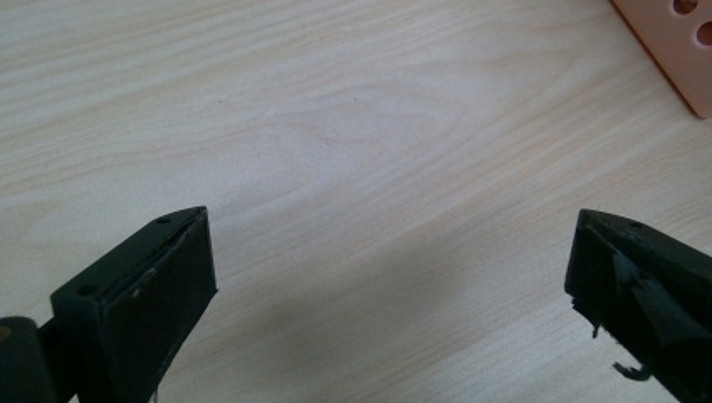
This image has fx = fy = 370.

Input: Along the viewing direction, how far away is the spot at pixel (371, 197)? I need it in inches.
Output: Roughly 5.3 inches.
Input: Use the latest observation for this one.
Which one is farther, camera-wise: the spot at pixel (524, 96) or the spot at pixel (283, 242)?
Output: The spot at pixel (524, 96).
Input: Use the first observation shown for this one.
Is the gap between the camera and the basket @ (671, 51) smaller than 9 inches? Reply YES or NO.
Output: YES.
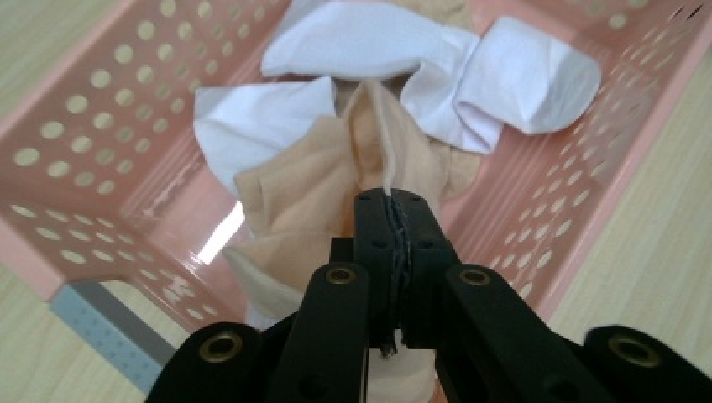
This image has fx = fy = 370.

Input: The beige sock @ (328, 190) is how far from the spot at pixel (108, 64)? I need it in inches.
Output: Roughly 4.5 inches.
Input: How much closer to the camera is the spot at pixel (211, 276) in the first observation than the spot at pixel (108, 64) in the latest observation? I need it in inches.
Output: 2.8 inches.
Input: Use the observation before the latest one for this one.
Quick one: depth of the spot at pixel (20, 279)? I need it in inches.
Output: Roughly 4.7 inches.
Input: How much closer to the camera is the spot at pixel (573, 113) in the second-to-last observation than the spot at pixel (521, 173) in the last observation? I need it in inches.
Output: 2.7 inches.
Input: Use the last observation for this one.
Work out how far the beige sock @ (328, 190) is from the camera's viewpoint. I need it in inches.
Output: Roughly 6.4 inches.
